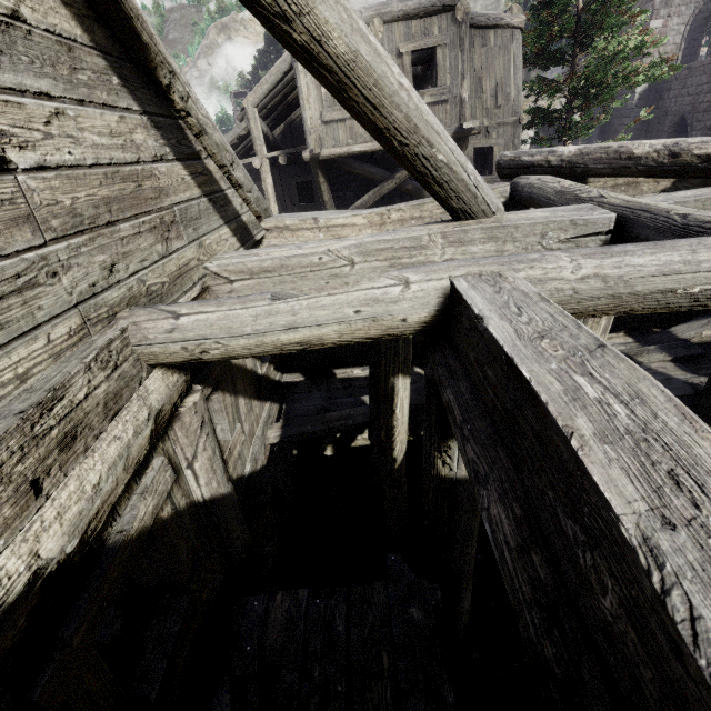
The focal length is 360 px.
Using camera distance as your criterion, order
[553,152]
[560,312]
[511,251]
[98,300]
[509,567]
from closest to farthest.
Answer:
[509,567] < [560,312] < [98,300] < [511,251] < [553,152]

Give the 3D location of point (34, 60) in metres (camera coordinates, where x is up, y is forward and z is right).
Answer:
(1.67, 2.01, -1.81)

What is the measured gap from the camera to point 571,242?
11.5 ft

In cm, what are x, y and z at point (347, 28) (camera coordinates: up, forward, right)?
(212, 231, -5)

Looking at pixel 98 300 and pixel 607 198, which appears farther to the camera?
pixel 607 198

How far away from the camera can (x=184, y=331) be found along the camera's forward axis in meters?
2.29

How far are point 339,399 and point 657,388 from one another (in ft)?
18.1

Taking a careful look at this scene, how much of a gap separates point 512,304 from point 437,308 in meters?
0.50

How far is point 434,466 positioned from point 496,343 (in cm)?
185

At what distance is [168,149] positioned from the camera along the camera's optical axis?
3277mm

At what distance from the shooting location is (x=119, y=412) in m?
2.19

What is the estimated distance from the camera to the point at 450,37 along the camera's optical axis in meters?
9.58

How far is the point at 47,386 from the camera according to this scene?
5.64 ft

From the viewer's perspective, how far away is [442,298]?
7.28 feet

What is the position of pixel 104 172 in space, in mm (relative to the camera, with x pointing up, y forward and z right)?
(1257, 2445, -1723)

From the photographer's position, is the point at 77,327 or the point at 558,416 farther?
the point at 77,327

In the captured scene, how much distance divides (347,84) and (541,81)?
1559 centimetres

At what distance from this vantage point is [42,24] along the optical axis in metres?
2.09

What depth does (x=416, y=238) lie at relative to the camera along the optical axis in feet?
11.6

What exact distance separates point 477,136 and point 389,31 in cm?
461

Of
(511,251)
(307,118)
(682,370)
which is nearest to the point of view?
(511,251)

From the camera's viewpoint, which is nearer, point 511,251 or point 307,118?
point 511,251

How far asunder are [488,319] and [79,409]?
214 cm
